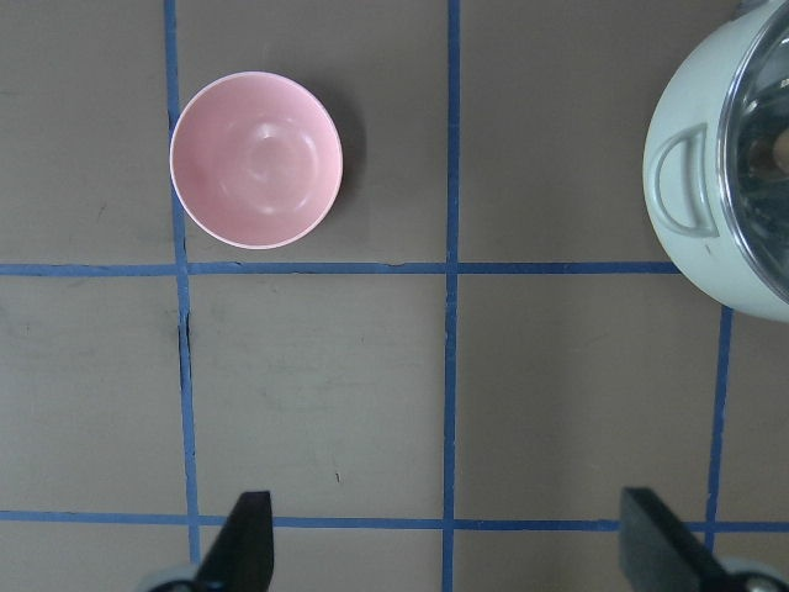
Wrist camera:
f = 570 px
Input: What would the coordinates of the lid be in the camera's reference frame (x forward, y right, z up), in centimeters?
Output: [42.6, 26.7, 13.1]
